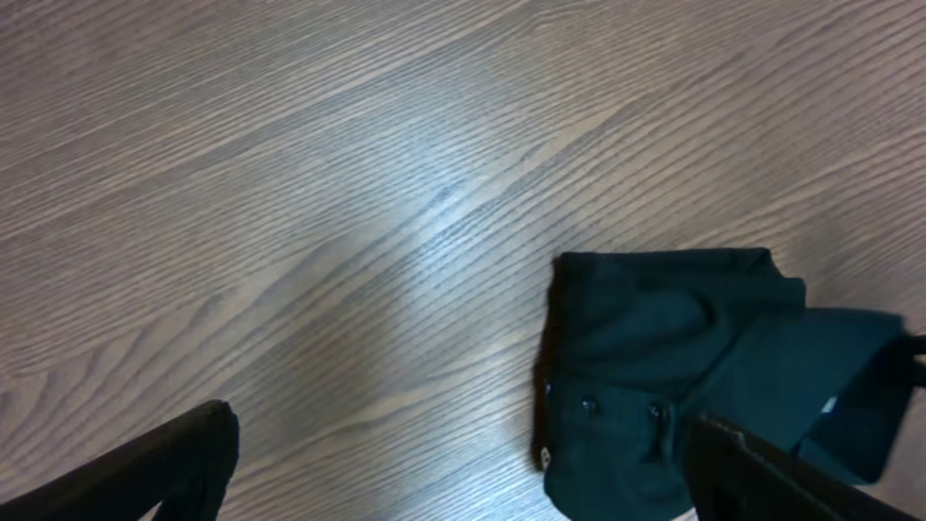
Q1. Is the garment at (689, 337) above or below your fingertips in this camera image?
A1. above

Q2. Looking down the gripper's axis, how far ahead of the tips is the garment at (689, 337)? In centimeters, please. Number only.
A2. 17.7

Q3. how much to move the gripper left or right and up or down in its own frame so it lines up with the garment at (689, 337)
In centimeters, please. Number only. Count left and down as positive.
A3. -14.4, 10.3

